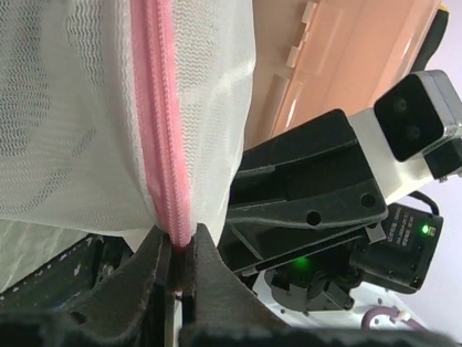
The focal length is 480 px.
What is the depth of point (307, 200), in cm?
25.2
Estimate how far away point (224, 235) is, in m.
0.273
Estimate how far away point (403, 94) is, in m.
0.271
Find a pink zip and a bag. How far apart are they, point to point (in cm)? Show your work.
Pink zip: pixel (148, 73), depth: about 11.3 cm
Bag: pixel (21, 37), depth: about 12.9 cm
Gap in the image plane: about 3.9 cm
Depth gap = 12.9 - 11.3 = 1.6 cm
Total distance = sqrt(gap in the image plane^2 + depth gap^2) = sqrt(3.9^2 + 1.6^2) = 4.2 cm
